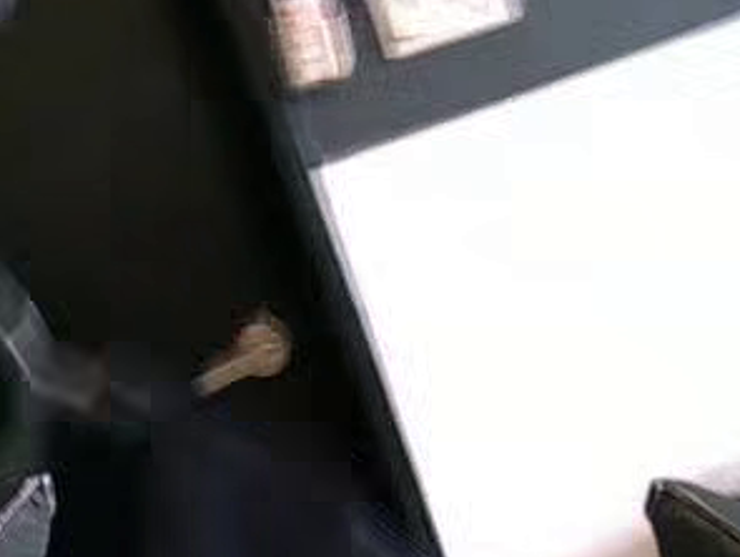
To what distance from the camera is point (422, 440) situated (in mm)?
1186

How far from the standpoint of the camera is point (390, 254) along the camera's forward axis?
1.184 meters

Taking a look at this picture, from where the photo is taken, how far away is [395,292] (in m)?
1.183

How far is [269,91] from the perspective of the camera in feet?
3.789

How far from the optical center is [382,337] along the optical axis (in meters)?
1.178

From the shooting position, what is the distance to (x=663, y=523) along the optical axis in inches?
4.42

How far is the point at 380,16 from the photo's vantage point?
1.183 meters
